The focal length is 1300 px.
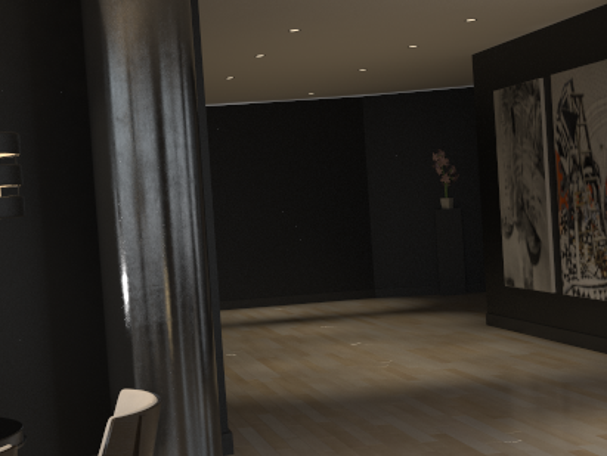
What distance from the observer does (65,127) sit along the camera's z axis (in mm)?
6814

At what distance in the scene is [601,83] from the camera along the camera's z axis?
10.4 meters

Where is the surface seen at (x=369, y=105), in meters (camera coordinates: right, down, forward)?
(0.88, -1.64, 17.76)

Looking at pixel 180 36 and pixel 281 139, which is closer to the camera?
pixel 180 36

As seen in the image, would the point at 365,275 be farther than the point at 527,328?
Yes

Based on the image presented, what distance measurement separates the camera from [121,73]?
6.33m

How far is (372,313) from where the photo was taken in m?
15.5

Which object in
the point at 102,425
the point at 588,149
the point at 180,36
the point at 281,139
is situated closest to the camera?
the point at 180,36

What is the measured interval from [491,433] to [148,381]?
7.27 feet

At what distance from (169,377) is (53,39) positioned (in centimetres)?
189

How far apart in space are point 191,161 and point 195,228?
13.0 inches

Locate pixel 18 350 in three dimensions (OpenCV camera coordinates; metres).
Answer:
(-1.48, 0.63, 6.64)

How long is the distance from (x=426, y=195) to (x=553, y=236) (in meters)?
6.13

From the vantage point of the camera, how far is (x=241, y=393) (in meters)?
9.68

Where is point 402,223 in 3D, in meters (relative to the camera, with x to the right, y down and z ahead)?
(1.31, -0.05, 17.76)

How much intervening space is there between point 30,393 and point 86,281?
2.18 feet

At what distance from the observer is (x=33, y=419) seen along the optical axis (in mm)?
6675

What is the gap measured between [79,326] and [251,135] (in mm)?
10799

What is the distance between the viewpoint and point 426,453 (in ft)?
23.1

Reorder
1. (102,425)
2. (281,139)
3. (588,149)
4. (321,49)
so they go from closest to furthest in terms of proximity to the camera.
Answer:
1. (102,425)
2. (588,149)
3. (321,49)
4. (281,139)

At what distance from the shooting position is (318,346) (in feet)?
40.9

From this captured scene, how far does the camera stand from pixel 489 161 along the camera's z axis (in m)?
13.1
